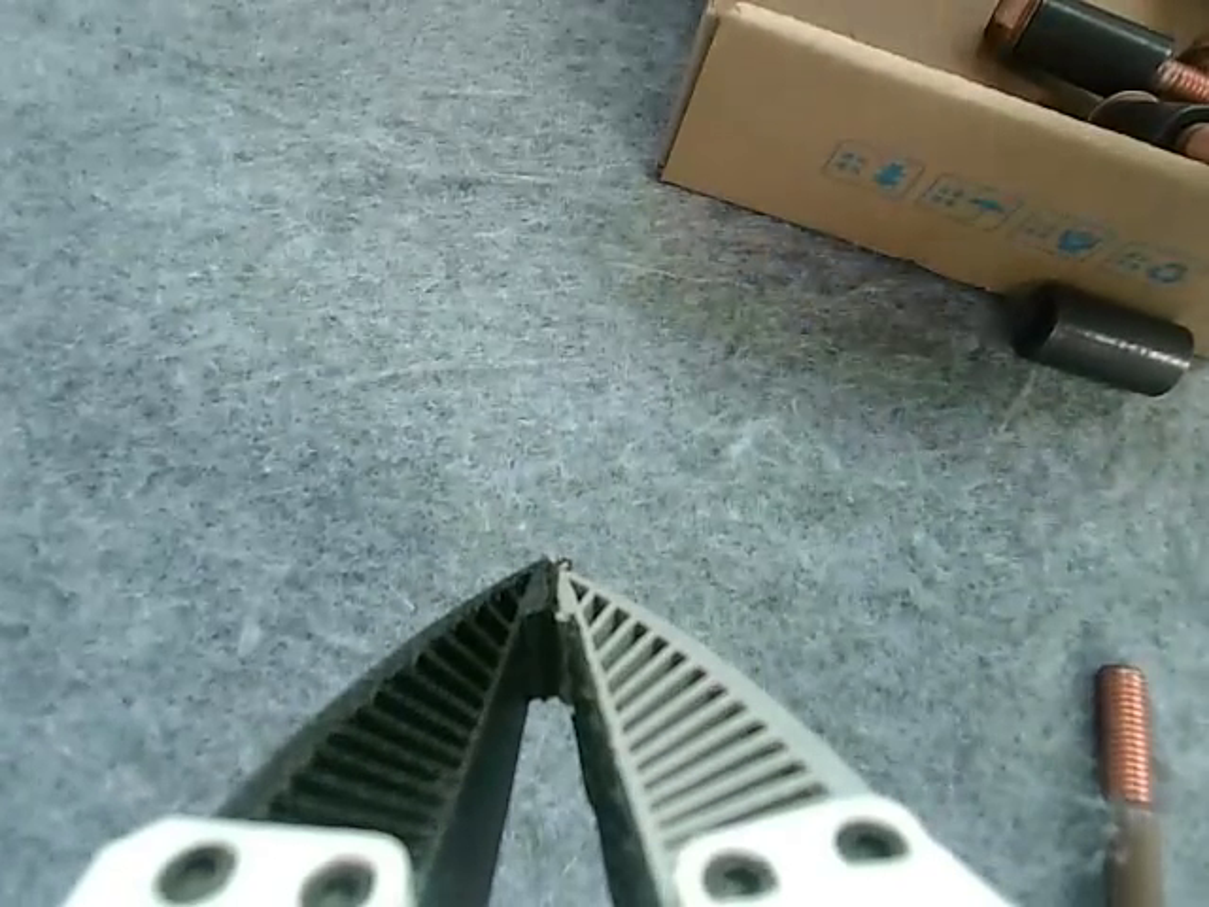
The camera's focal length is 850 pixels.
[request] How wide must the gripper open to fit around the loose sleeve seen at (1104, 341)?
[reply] approx. 1.7 centimeters
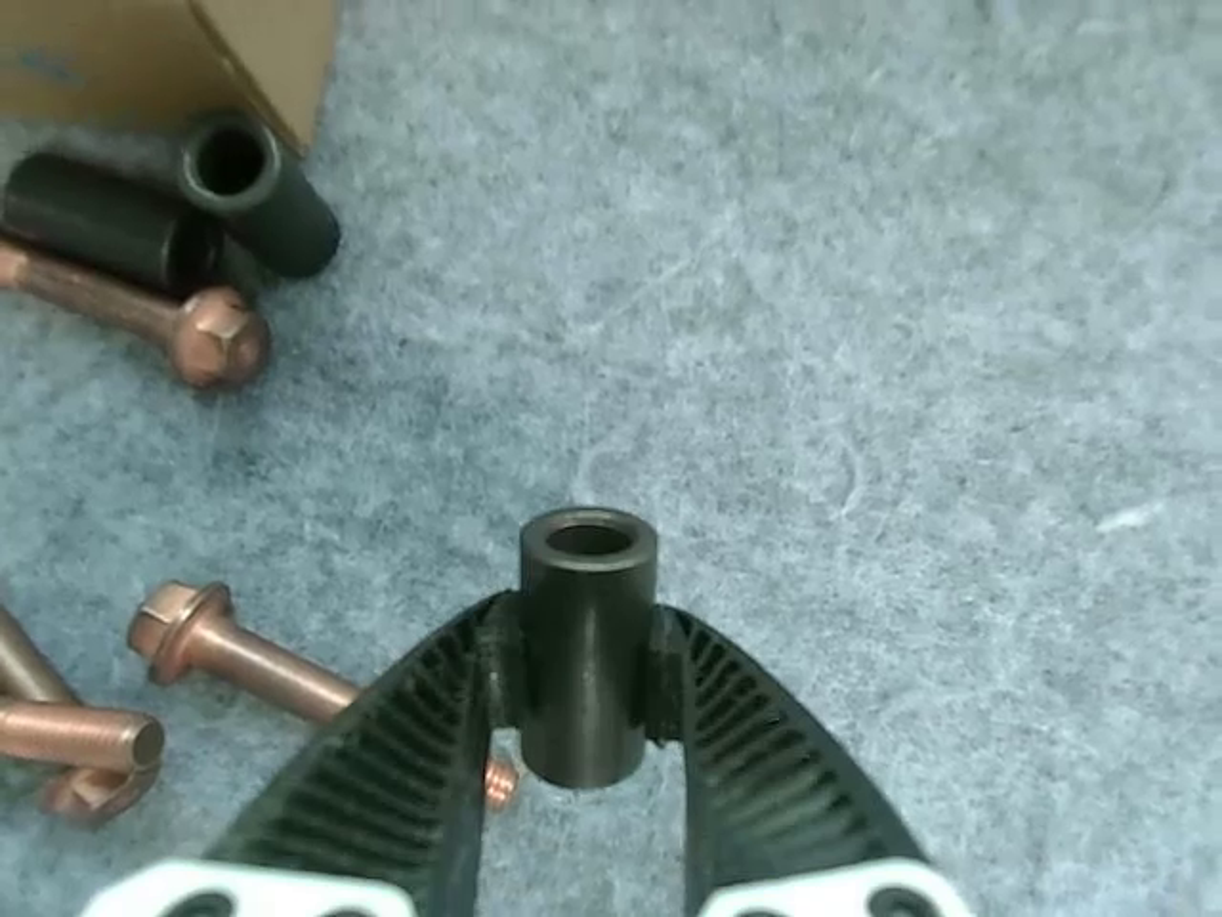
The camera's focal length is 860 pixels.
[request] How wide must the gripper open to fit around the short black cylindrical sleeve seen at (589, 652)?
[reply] approx. 1.6 centimeters
